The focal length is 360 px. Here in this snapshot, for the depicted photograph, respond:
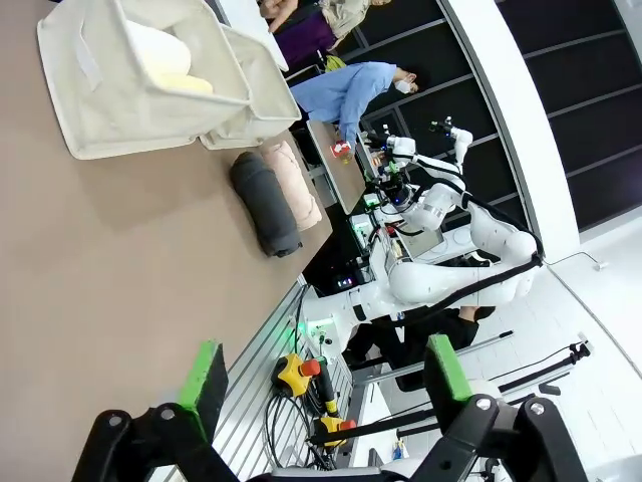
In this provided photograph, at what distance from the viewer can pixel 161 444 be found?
88 mm

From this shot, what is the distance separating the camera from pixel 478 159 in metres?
3.91

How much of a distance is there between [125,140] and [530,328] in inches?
132.68

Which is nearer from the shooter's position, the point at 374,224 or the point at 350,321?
the point at 350,321

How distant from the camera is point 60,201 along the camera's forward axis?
0.31m

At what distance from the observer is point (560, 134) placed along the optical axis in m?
3.38

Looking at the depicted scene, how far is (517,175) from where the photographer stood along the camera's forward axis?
373.0cm

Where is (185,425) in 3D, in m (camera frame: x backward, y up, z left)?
(-0.092, -0.052, 0.039)

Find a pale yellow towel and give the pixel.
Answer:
[186, 82]

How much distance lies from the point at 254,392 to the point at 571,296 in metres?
3.33

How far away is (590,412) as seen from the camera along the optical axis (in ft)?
5.53

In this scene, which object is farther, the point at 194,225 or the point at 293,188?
the point at 293,188

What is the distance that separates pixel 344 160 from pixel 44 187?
2.27 m

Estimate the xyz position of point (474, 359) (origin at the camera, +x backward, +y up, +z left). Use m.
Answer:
(-2.869, -0.983, -1.344)

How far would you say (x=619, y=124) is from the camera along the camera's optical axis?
311.0 centimetres

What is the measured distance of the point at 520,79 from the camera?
3.31m

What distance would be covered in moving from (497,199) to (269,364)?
12.999 feet

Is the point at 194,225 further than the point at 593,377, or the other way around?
the point at 593,377
